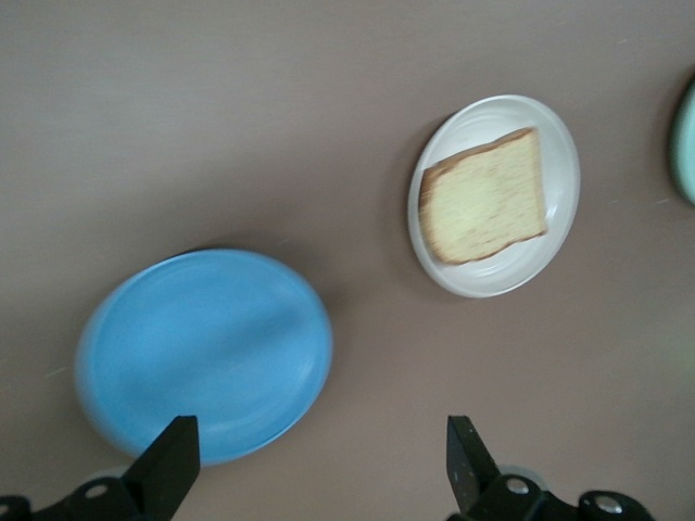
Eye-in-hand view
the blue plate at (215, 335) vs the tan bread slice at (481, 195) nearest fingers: the blue plate
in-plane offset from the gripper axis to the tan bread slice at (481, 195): 14.1 cm to the right; 10.9 cm up
